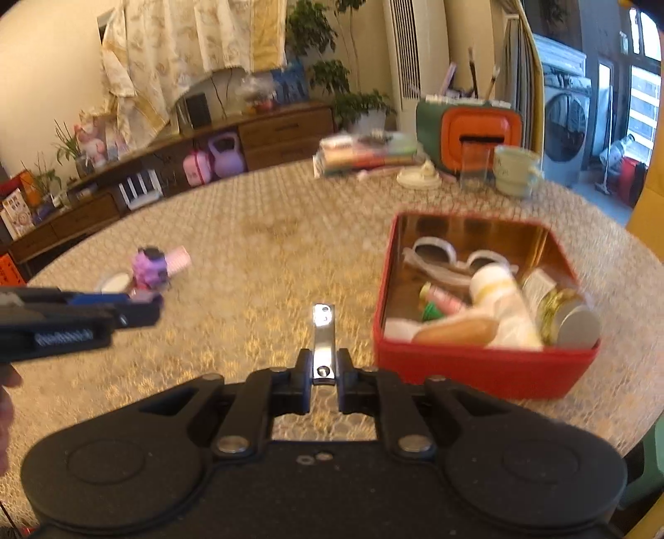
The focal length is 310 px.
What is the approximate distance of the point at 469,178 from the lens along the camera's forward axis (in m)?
0.48

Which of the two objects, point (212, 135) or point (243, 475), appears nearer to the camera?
point (243, 475)

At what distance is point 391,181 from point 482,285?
356 millimetres

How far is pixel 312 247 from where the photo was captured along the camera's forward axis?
410 millimetres

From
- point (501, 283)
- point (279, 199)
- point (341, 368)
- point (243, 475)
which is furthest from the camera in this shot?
point (279, 199)

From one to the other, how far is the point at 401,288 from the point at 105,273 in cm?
49.6

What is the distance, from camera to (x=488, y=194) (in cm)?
47.7

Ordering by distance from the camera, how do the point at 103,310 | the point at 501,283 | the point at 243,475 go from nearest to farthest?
1. the point at 243,475
2. the point at 103,310
3. the point at 501,283

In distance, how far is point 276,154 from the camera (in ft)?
5.12

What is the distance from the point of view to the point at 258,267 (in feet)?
1.29

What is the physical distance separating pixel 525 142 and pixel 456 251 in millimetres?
1331

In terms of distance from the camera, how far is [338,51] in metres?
1.40

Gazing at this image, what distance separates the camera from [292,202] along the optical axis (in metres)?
0.53

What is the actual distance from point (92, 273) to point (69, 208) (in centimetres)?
157.2

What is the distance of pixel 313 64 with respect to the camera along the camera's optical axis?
150.0 cm

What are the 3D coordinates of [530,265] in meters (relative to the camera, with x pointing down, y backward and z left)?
(-0.020, -0.309, -0.243)

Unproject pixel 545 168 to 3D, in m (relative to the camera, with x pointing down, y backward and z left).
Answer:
(-0.708, -1.460, -1.364)

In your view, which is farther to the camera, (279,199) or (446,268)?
(279,199)

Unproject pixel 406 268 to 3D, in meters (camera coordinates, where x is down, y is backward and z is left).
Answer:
(-0.017, -0.342, -0.091)

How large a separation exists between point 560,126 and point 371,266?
1.94 m

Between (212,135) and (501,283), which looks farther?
(212,135)

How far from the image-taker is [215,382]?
8.4 cm

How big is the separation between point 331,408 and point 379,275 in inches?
6.64
